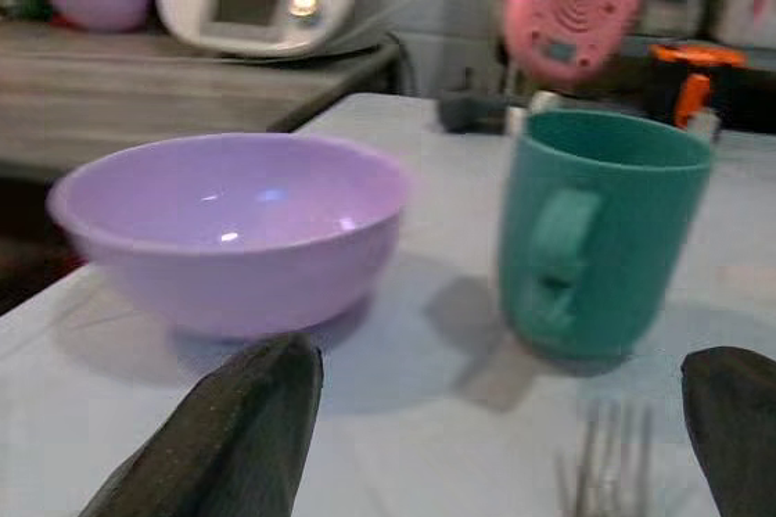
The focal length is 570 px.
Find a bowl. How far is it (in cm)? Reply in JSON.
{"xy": [244, 236], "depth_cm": 29.7}
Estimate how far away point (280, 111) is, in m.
0.563
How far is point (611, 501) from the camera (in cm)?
18.8
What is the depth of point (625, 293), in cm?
20.9
